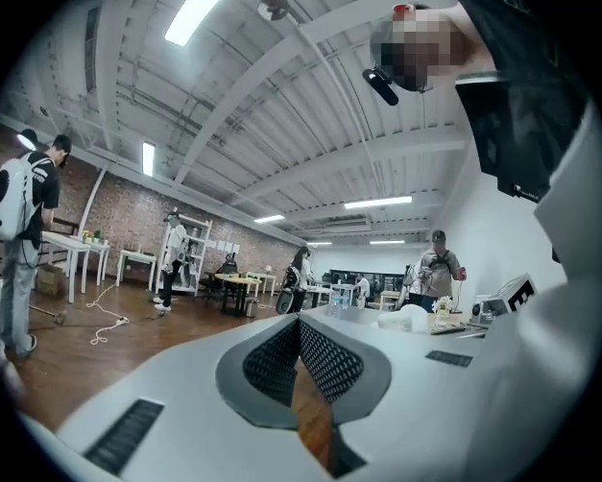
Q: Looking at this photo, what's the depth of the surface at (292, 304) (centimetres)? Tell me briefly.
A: The surface at (292, 304) is at a depth of 258.0 cm.
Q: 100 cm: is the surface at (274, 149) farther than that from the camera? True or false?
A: True
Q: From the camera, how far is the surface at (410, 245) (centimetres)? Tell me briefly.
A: The distance from the camera to the surface at (410, 245) is 471.5 cm.
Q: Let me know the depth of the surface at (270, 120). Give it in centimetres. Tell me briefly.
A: The z-distance from the camera to the surface at (270, 120) is 174.1 cm.
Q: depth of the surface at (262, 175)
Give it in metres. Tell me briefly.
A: The surface at (262, 175) sits 3.128 m from the camera.
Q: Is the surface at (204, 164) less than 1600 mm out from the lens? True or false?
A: False
